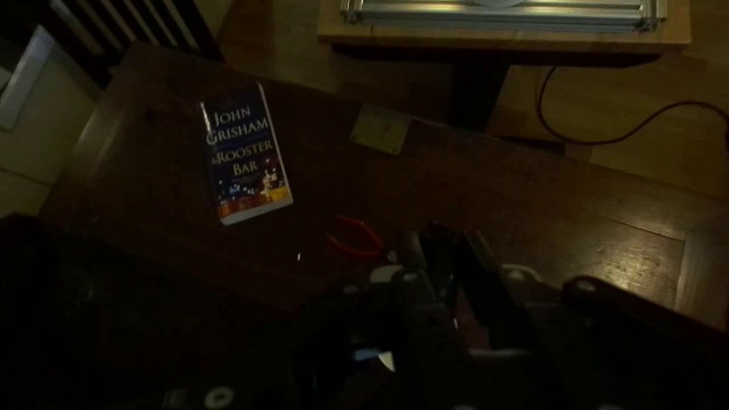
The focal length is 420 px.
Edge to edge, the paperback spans 4 inches.
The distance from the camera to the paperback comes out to 24 inches.
